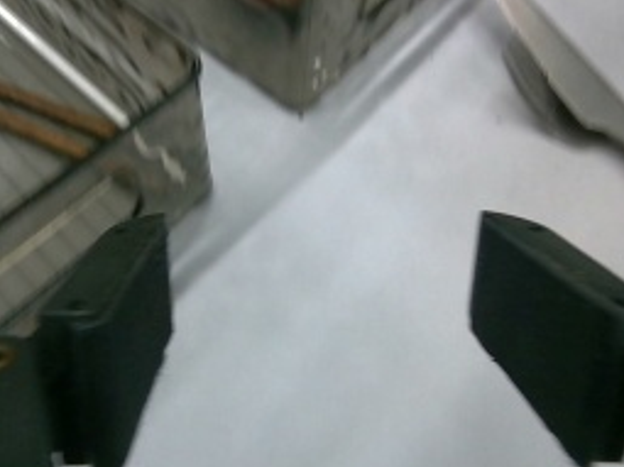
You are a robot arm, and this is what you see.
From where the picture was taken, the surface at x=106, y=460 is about 7.0 centimetres away.
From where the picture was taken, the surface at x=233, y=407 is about 18.7 centimetres away.
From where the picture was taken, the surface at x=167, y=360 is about 19.1 centimetres away.
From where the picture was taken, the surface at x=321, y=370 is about 19.5 centimetres away.
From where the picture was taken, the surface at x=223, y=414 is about 18.6 centimetres away.
